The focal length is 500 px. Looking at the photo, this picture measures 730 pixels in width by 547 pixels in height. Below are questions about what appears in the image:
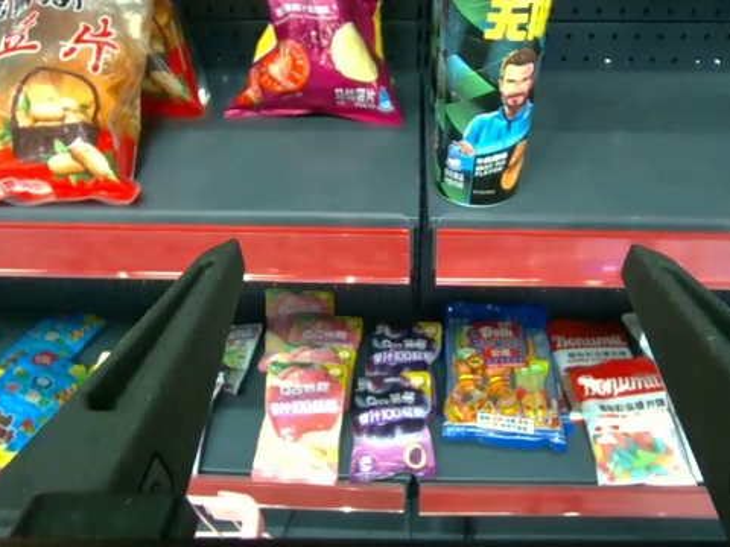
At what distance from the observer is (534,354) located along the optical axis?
725 mm

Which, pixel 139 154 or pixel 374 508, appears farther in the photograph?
pixel 374 508

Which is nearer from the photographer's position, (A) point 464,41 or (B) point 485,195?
(A) point 464,41

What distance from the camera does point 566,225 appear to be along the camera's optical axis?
33.9 centimetres

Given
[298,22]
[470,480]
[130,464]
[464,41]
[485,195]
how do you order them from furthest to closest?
[470,480] > [298,22] > [485,195] > [464,41] > [130,464]

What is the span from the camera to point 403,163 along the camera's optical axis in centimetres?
41.7

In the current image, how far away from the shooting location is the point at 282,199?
14.87 inches

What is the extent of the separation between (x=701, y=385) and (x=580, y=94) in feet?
1.634

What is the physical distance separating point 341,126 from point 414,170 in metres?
0.105

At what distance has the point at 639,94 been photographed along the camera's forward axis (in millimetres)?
508

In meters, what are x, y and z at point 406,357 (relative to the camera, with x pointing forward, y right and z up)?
(0.753, 0.064, -0.129)

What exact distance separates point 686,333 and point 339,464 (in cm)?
61.6

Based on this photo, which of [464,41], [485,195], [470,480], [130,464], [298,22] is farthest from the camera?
[470,480]

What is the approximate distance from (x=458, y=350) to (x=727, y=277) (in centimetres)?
43.0

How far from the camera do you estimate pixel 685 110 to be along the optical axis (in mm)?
476

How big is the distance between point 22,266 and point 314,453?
40.4 centimetres

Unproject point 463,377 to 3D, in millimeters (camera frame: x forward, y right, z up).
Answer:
(699, 140, -149)

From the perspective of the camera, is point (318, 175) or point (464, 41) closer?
point (464, 41)

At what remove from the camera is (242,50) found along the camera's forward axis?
0.572 meters

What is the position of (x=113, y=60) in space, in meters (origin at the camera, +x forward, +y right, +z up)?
(0.412, -0.199, 0.170)

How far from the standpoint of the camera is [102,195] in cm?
38.3

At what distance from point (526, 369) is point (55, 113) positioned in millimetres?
619

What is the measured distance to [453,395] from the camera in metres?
0.681
